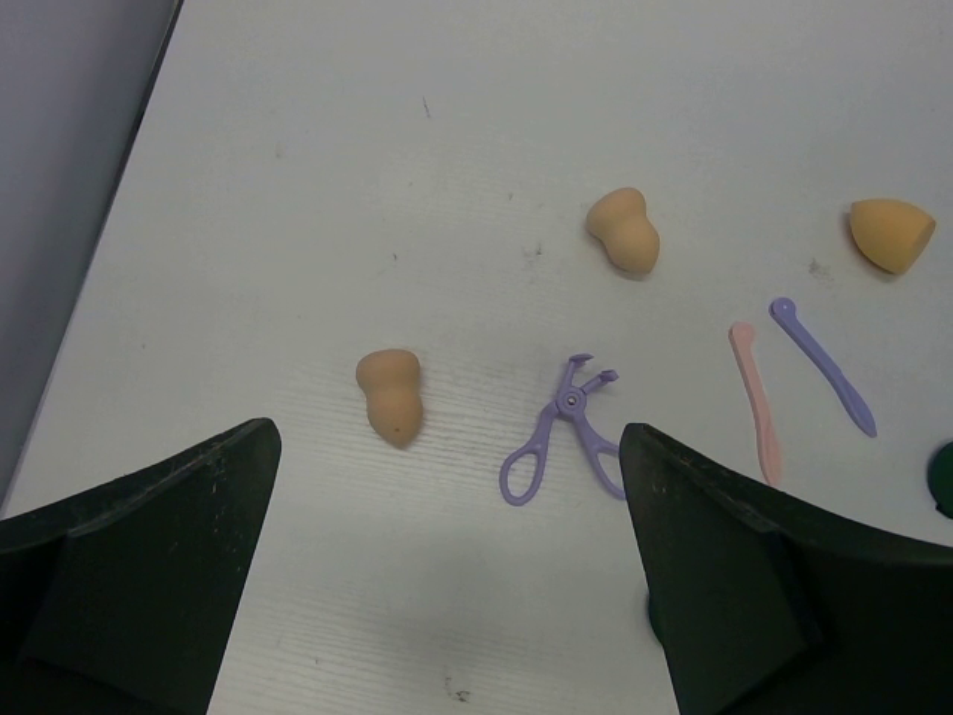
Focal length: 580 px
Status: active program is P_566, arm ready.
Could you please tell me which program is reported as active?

The active program is P_566.

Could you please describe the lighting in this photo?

Rather dim and soft

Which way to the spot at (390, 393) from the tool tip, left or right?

left

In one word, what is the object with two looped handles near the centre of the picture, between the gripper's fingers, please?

Tongs

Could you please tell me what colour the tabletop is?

The tabletop is a greyish white.

